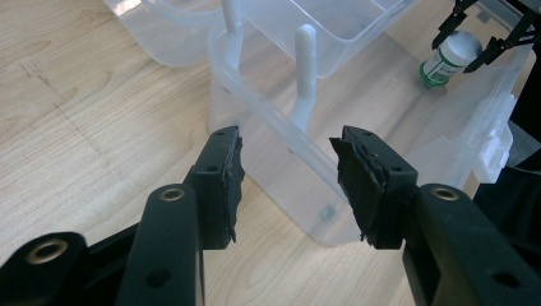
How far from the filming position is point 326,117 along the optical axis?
304 mm

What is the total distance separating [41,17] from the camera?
264 millimetres

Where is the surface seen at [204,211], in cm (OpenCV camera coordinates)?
(-1.9, 1.7, 8.0)

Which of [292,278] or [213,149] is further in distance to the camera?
[292,278]

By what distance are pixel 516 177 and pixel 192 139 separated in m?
0.412

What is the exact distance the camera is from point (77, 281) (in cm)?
5.5

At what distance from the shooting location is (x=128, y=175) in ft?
0.736

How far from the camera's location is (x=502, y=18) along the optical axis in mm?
502

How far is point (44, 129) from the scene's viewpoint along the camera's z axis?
0.222 metres

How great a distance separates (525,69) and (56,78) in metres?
0.659

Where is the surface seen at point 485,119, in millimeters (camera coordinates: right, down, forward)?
(177, -28, 226)

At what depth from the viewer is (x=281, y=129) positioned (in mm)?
162

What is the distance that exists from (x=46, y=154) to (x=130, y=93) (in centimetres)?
8.3

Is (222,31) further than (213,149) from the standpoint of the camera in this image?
Yes

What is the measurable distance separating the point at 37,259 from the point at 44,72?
25.9cm

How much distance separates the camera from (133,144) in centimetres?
23.6

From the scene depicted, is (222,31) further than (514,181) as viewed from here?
No

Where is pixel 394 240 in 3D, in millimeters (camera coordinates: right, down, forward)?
(38, 27, 85)

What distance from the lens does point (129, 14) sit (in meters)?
0.293

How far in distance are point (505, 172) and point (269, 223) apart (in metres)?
0.363

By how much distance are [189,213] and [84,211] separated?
0.607 feet

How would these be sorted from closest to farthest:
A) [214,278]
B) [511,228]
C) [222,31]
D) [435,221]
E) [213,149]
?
[435,221] < [213,149] < [222,31] < [214,278] < [511,228]

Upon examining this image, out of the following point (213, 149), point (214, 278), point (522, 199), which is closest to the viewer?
point (213, 149)
